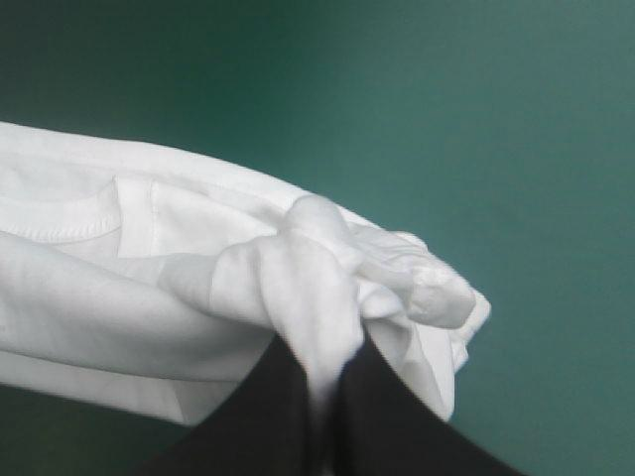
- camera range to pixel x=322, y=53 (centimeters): 32.9
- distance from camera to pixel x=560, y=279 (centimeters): 26.4
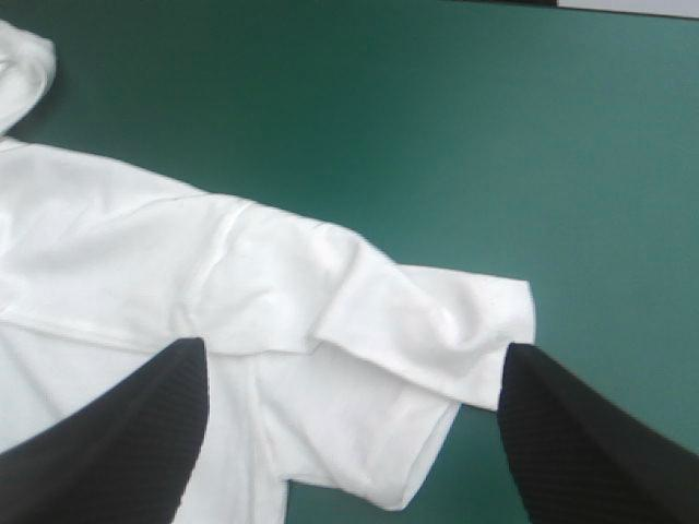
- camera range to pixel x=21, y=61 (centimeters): 37.2
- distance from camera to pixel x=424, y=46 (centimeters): 31.8
